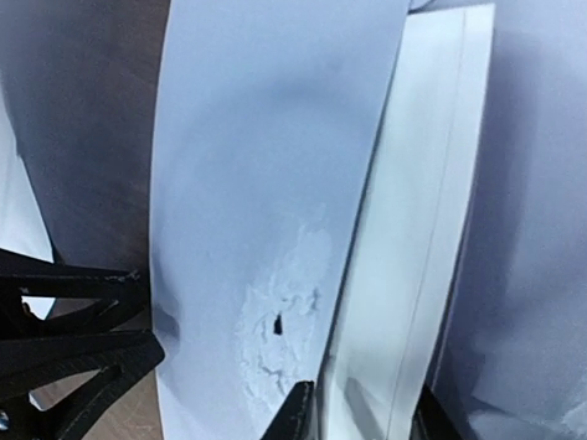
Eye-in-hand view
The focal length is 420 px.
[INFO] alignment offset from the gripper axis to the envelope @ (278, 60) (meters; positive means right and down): (-0.022, -0.072)
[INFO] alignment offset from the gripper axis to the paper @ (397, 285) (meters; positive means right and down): (0.009, -0.025)
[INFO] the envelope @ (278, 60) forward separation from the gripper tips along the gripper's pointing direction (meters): 0.053
